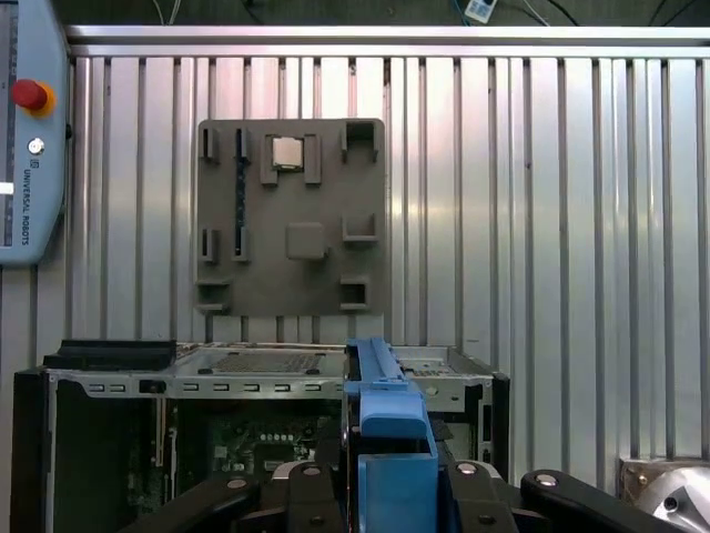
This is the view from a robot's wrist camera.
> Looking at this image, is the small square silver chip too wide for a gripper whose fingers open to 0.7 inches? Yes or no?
yes
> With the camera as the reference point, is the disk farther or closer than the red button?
closer
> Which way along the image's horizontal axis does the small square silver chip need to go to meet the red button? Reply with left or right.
left
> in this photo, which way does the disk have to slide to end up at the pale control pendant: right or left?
left
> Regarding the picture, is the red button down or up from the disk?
up
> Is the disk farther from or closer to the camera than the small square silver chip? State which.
closer
